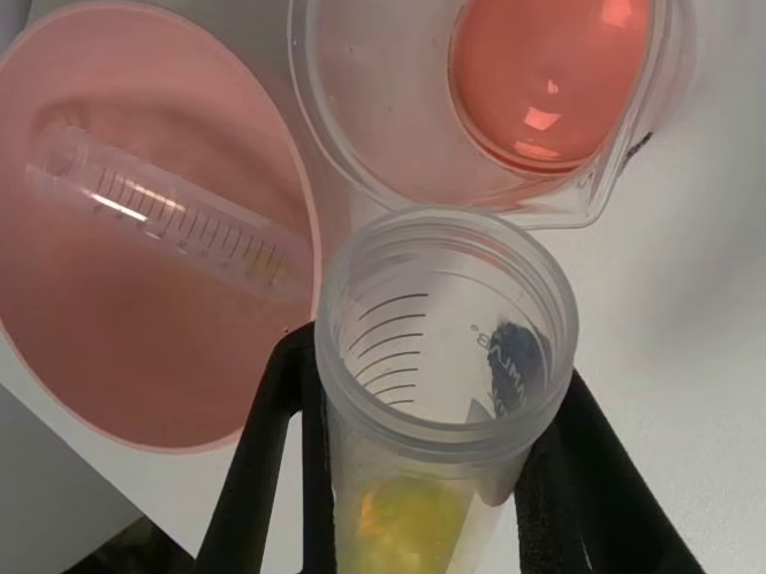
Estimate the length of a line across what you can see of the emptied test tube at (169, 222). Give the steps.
Physical size: about 2.9 cm
Edges: (157, 249), (188, 182)
Apparent size = sqrt((188 - 157)^2 + (249 - 182)^2) = 74 px
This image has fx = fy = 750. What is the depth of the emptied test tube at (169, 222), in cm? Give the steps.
Depth = focal length * physical size / apparent size = 750 * 2.9 / 74 = 29.4 cm
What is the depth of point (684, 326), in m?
0.254
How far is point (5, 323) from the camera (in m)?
0.285
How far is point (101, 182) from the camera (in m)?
0.289
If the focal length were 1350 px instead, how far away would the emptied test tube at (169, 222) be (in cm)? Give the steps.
Depth = focal length * physical size / apparent size = 1350 * 2.9 / 74 = 52.9 cm
